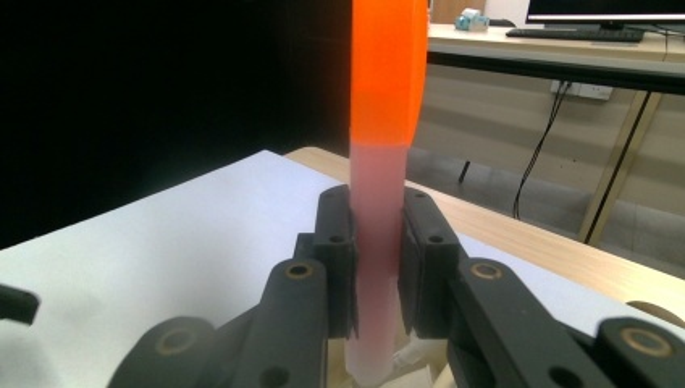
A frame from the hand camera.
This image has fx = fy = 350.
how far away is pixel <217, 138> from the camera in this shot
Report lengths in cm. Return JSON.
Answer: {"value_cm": 91.6}
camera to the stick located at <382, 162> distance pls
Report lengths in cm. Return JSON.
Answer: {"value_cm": 8.6}
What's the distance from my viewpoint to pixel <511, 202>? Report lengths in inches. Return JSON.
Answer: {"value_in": 65.3}
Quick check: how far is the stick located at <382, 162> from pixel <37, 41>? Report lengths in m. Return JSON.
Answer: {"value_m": 0.806}
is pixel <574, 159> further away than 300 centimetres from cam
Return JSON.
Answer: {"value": false}
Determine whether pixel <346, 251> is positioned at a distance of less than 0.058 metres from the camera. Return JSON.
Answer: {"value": false}
